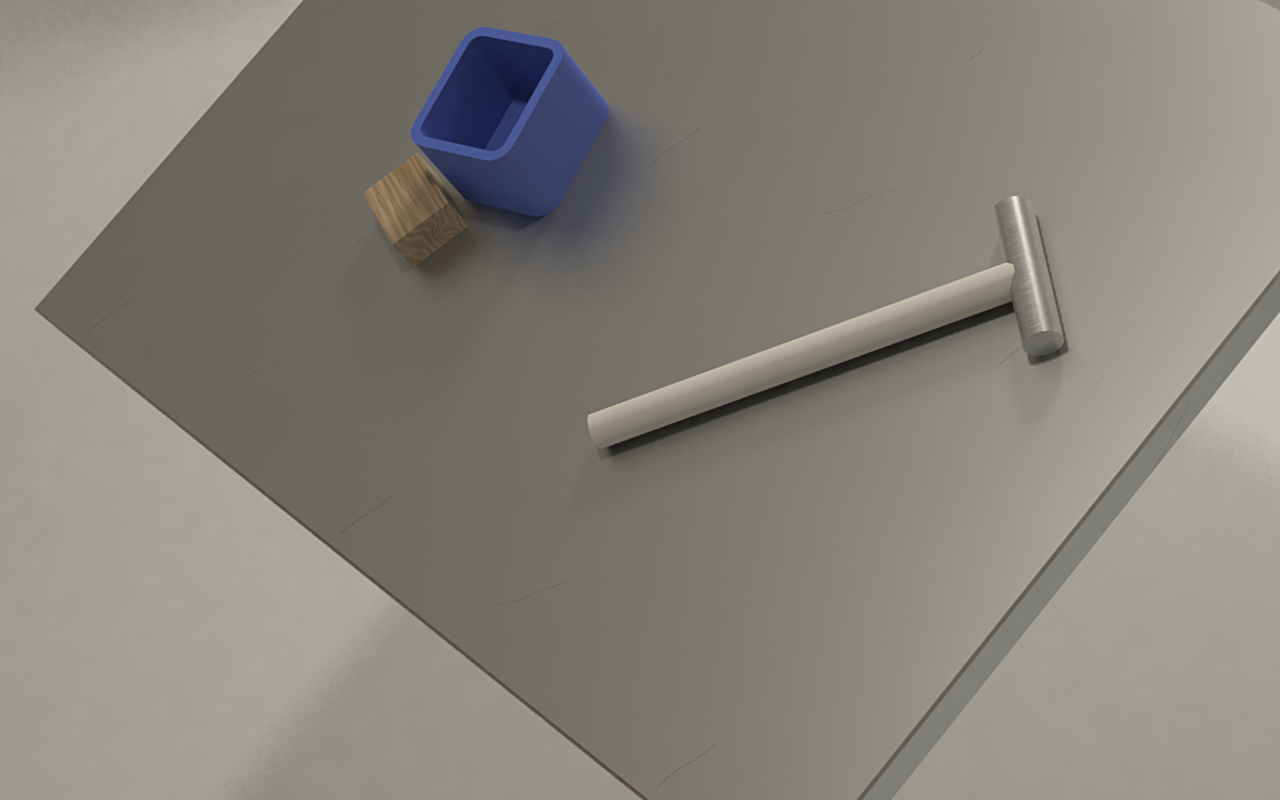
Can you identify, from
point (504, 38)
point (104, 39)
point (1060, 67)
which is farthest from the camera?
point (104, 39)

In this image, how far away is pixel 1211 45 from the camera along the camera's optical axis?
1.86m

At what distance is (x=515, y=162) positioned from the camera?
6.578 ft

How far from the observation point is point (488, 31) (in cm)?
206.6

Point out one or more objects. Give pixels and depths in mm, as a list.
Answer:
- block (415, 209): 2068 mm
- hammer (865, 334): 1839 mm

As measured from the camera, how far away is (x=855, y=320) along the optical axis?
184.6cm

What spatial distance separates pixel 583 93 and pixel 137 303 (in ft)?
1.35

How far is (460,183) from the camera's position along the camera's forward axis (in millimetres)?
2069

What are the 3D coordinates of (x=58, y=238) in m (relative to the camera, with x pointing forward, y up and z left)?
(3.510, 0.201, 0.724)

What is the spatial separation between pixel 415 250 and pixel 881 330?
1.332 ft

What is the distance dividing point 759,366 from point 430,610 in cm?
28.1

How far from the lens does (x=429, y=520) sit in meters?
1.96

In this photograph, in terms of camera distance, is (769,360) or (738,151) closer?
(769,360)

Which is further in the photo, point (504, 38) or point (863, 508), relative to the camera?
point (504, 38)

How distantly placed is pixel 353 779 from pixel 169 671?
301mm

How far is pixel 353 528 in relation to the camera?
1984 mm

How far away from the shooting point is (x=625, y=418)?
1.89 metres

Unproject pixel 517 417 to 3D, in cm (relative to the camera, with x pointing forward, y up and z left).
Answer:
(196.8, -1.2, 8.5)
